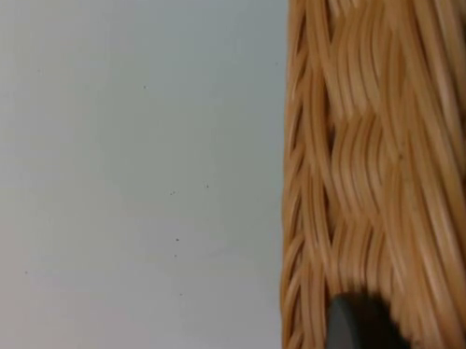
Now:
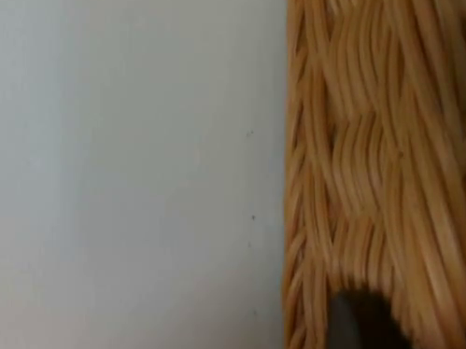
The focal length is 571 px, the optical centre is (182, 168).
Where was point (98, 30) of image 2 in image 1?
[87, 149]
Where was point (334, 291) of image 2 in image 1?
moved
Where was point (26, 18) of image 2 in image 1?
[51, 148]
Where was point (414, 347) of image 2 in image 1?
on the gripper
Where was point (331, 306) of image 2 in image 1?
on the gripper
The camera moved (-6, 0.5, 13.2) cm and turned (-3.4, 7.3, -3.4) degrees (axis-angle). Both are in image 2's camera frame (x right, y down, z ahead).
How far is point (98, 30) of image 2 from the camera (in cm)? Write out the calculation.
Same point in image 1: (87, 149)
Lens distortion: small
Corrected for the turn = (87, 149) rotated by (3.4, -7.3, 3.4) degrees = (12, 106)
Disparity in x = 12 - 98 = -86 px
Pixels from centre = 12 - 182 = -170 px
Depth = (focal length * move right - pixels from centre * move ahead) / disparity = (571 * (-6) - (-170) * 13.2) / (-86) = (-3426 - (-2244)) / (-86) = -1182 / (-86) = 13.7 cm
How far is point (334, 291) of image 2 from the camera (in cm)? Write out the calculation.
Same point in image 1: it moved, so can't triangulate
Depth ~ 12.0 cm
